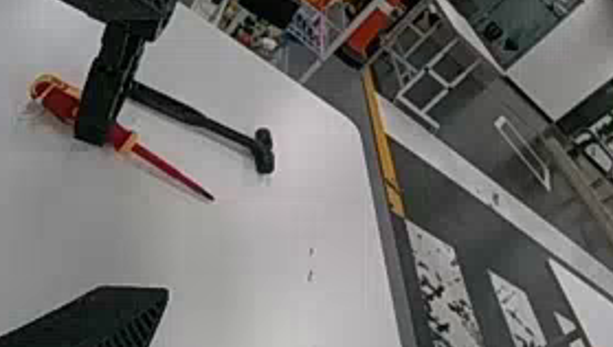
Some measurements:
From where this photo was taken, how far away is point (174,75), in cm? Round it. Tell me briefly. 64 cm or so.
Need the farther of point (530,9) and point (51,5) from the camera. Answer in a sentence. Point (530,9) lies farther out.
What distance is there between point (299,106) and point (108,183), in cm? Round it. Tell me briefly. About 42 cm apart.
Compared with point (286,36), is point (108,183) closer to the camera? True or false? true
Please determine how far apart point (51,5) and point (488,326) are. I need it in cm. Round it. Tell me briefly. Around 238 cm.
